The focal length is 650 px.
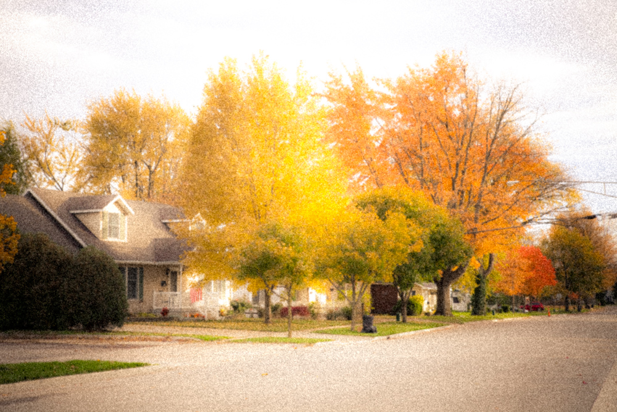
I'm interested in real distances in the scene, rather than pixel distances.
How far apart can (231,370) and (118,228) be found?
81.3ft

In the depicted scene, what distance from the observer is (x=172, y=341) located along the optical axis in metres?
22.8

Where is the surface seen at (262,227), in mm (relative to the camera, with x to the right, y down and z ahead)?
(-1872, 879, 26266)

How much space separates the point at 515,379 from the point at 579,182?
20011mm

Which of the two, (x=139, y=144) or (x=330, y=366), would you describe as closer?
(x=330, y=366)

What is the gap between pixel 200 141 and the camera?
3491cm

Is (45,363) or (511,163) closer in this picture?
(45,363)

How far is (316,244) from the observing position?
1160 inches

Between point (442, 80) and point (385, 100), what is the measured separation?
4087 millimetres

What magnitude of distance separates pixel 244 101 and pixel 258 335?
43.7 ft

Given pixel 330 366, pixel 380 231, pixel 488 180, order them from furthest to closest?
pixel 488 180
pixel 380 231
pixel 330 366

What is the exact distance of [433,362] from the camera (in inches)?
650

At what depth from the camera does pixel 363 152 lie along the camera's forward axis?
44.3 m

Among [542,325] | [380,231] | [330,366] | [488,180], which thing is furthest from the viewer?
[488,180]

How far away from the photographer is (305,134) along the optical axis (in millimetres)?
34156

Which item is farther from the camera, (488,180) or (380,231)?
(488,180)

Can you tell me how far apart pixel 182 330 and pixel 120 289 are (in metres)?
3.69

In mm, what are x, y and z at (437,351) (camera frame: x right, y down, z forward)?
(4035, 4548, 20234)

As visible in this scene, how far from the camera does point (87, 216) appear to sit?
36938mm

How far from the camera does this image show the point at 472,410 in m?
9.67

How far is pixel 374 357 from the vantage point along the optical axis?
1800 centimetres

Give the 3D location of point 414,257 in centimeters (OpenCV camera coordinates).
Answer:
(625, 302, 3809)

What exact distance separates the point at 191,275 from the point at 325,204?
10.6 m
